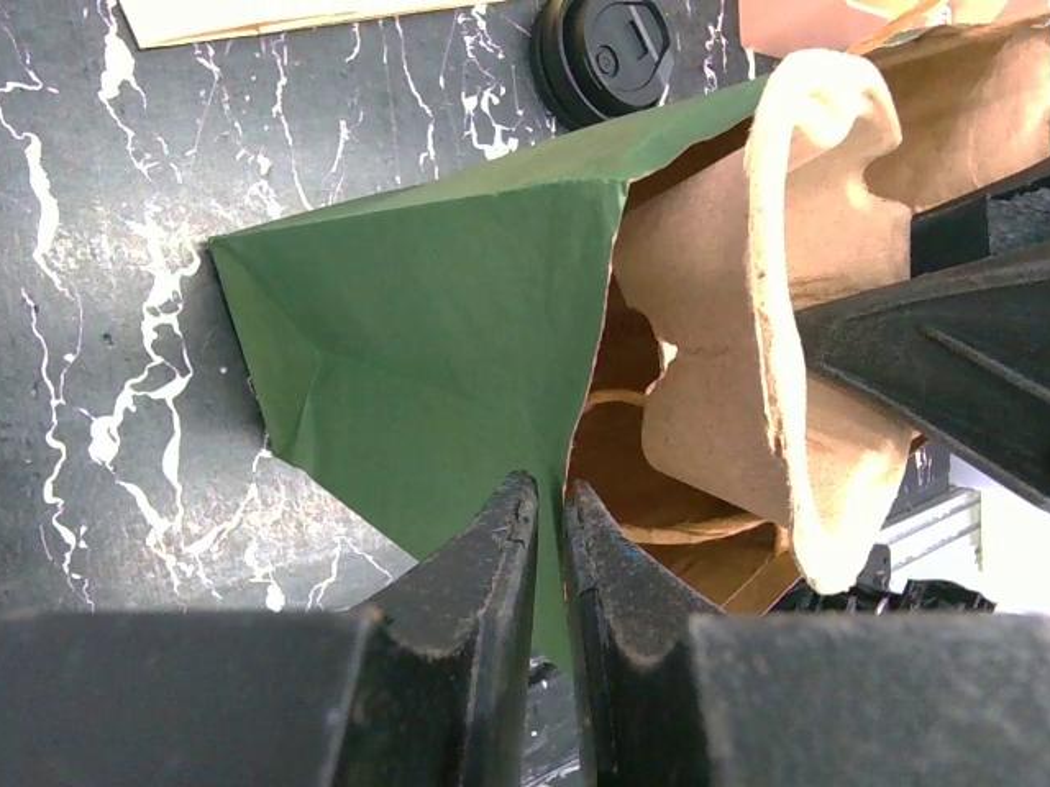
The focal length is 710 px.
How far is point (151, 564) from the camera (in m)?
0.324
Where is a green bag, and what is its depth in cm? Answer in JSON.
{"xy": [447, 294], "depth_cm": 15.6}
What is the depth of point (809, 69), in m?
0.121
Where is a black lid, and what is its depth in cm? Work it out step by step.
Position in the image: (602, 40)
Endpoints: (534, 64), (673, 64)
Size in pixels = 673 - 534 = 139 px
Real size ≈ 8.7 cm
Depth = focal length × real size / size in pixels = 710 × 8.7 / 139 = 44.4 cm
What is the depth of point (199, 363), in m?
0.331
